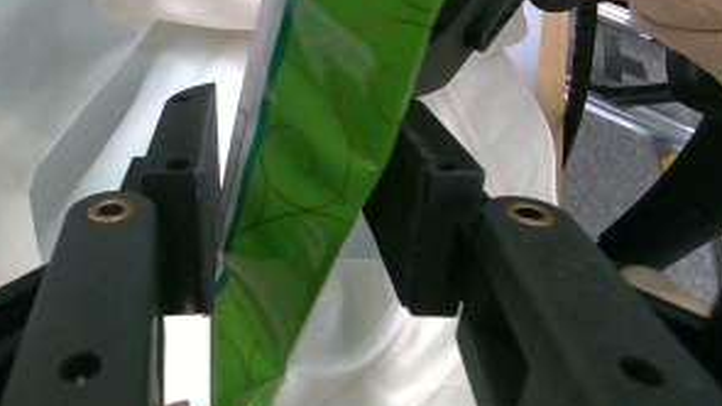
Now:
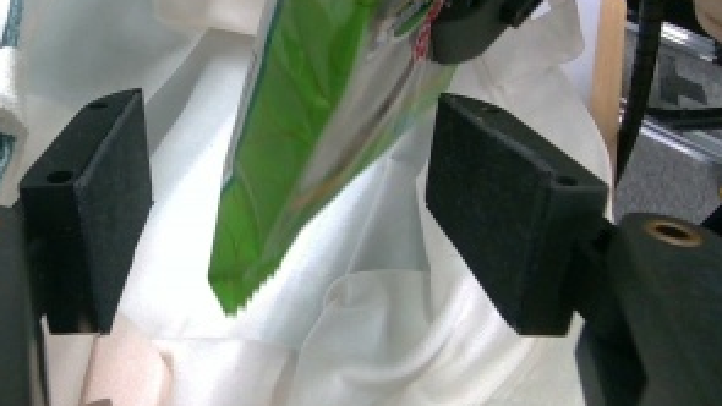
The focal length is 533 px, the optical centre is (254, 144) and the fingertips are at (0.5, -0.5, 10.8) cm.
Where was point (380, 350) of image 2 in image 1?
[336, 342]
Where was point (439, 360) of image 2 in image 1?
[393, 348]
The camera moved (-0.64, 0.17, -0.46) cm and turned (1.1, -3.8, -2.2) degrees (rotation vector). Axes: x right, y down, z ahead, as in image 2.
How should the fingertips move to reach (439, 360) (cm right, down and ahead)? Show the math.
Match in image 1: (393, 348)
Lens distortion: small
With the camera's turn undone = (393, 348) rotated by (-1.1, 3.8, 2.2) degrees = (424, 370)
Parallax in x = 424 - 439 = -15 px
Pixels from centre = 424 - 254 = 170 px
Depth = (focal length · move right - pixels from centre · move ahead) / parallax = (533 · (-0.64) - 170 · (-0.46)) / (-15) = (-341.12 - (-78.2)) / (-15) = -262.92 / (-15) = 17.5 cm
Right of the camera = (x - centre x) · depth / focal length = (439 - 254) · 17.5 / 533 = 6.1 cm
Down from the camera = (y - centre y) · depth / focal length = (360 - 144) · 17.5 / 533 = 7.1 cm
Offset = (right, down, depth) - fingertips = (6.1, 7.1, 17.5) - (0.5, -0.5, 10.8) = (5.6, 7.6, 6.7) cm
Is that point where the fingertips would close? no
